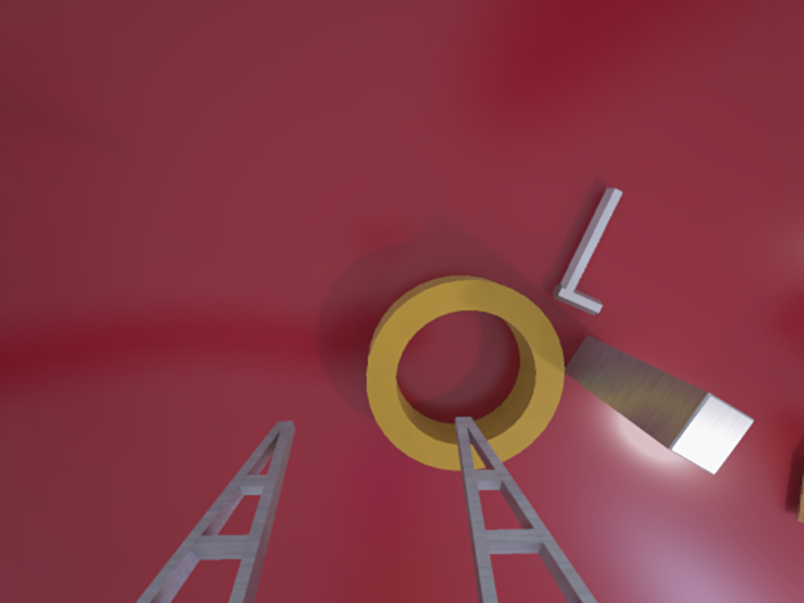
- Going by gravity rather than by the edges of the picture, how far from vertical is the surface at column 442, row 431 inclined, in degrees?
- 0 degrees
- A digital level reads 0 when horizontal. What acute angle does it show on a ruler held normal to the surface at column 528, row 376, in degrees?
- 0 degrees
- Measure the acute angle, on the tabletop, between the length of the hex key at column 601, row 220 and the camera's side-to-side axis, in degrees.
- 67 degrees
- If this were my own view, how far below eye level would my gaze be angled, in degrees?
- 80 degrees
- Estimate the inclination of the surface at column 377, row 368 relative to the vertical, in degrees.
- 90 degrees
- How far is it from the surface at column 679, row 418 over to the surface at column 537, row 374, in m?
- 0.07 m
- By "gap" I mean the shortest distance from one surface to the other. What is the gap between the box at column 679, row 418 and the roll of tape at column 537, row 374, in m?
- 0.01 m
